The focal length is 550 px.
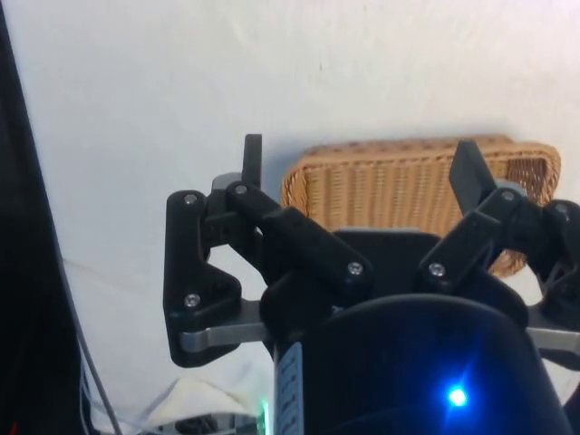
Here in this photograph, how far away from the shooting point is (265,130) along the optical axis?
1.961 ft

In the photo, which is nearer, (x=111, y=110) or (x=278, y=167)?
(x=111, y=110)

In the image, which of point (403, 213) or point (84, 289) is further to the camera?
point (84, 289)

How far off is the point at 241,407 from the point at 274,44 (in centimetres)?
58.6

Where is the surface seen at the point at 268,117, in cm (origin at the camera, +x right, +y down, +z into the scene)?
(-2.5, -11.7, 58.8)

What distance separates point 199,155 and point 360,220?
20.6 centimetres

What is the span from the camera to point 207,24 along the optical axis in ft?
1.716

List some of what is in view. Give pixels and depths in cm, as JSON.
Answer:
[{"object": "woven wicker basket", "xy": [409, 187], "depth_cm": 64.6}]

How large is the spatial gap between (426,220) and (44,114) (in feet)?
1.464

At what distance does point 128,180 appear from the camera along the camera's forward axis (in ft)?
2.048

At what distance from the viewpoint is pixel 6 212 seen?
0.636 m

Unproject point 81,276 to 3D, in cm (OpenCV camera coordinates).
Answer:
(-26.8, 6.3, 70.7)

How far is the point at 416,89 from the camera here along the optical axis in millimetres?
581

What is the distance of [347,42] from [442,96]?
0.401ft

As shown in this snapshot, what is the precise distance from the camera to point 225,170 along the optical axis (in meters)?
0.626

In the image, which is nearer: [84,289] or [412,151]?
[412,151]

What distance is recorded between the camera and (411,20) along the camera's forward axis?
535 millimetres

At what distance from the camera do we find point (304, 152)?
614 millimetres
